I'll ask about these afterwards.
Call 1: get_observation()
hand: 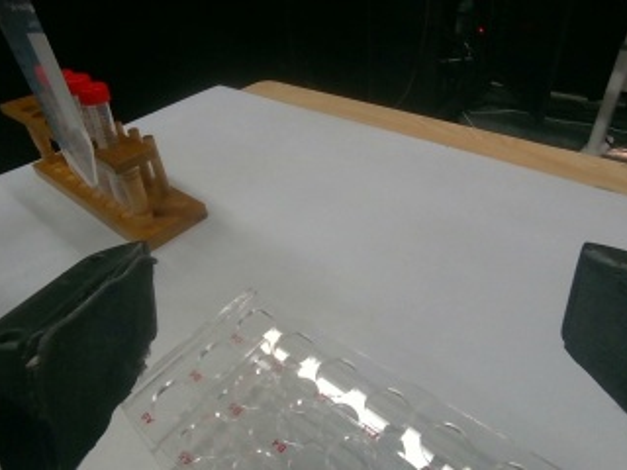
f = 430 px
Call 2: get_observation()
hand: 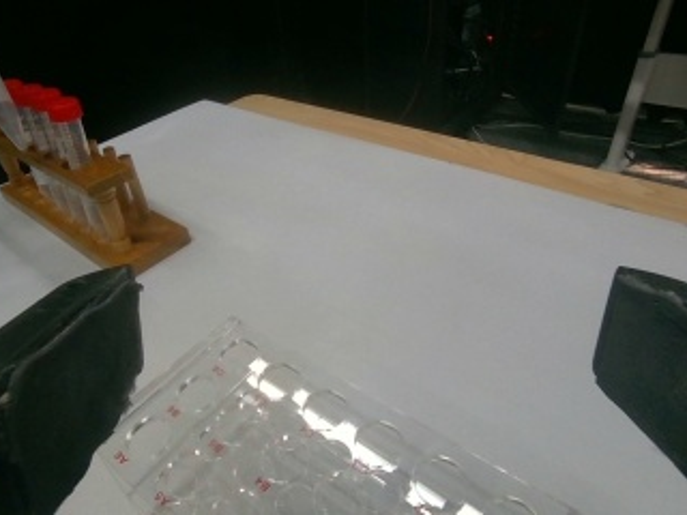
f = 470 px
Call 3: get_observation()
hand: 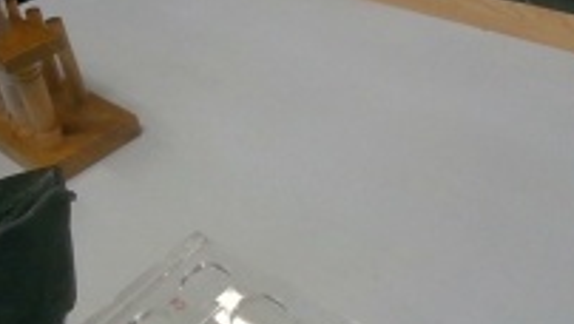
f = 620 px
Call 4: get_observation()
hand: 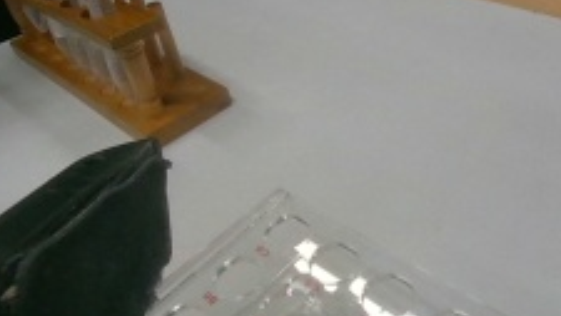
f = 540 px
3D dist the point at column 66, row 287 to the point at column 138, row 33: 29.0 centimetres
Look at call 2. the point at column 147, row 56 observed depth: 118.6 centimetres
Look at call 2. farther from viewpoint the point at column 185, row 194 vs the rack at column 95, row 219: The point at column 185, row 194
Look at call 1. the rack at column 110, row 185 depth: 36.8 centimetres
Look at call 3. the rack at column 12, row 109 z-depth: 37.6 centimetres
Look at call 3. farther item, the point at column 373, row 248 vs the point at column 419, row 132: The point at column 419, row 132
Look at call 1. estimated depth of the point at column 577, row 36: 185.9 centimetres
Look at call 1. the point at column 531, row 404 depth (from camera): 23.0 centimetres
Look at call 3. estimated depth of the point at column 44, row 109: 35.8 centimetres
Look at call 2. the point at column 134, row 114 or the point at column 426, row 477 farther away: The point at column 134, row 114
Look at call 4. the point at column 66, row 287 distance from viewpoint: 6.9 centimetres
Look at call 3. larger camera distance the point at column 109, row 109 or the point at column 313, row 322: The point at column 109, row 109
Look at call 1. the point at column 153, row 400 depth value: 17.2 centimetres
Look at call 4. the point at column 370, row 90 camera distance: 38.8 centimetres
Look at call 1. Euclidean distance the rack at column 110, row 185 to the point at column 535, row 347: 34.8 centimetres
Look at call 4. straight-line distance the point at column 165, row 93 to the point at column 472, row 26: 25.0 centimetres
